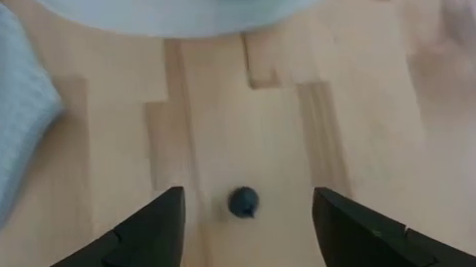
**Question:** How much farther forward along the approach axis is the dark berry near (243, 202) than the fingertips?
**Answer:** 4.6 cm.

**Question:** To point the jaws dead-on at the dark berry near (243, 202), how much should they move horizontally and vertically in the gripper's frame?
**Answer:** Left: 0.2 cm, down: 2.7 cm.

